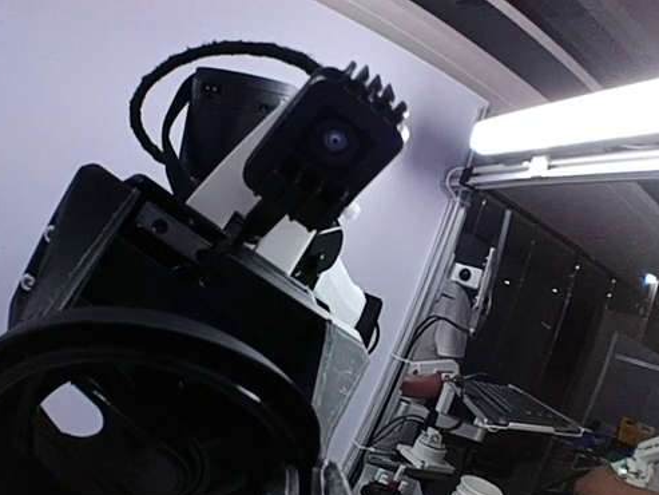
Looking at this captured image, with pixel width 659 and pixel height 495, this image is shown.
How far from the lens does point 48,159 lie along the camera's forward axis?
59.4 cm

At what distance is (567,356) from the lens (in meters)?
3.642

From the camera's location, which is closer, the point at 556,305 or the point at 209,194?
the point at 209,194

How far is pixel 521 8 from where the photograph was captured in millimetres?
2109

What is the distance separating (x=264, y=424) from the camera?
0.084m

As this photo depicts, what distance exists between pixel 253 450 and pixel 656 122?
54.5 centimetres

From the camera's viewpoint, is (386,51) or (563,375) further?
(563,375)

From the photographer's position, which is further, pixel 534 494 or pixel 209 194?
pixel 534 494

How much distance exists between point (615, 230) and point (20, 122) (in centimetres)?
417.4

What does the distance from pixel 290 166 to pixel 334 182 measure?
0.015 meters

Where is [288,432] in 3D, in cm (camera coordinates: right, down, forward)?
(-0.8, 3.5, 8.1)

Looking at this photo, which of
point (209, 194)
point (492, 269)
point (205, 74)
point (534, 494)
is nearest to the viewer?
point (209, 194)

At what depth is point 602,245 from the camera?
368.3cm

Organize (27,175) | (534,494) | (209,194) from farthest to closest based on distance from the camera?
(534,494), (27,175), (209,194)

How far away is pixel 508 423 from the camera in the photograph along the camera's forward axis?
634mm

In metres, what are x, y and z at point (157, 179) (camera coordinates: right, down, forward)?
(-0.263, -0.104, 0.658)

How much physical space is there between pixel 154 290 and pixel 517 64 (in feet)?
9.155

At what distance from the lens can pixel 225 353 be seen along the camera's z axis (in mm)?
78

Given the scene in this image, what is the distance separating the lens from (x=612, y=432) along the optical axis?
2778mm

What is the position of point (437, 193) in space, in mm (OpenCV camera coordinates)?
(206, -102, 845)

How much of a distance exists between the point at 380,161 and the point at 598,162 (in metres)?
0.519

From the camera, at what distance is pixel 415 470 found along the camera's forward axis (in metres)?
1.291

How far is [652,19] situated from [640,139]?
6.356 feet
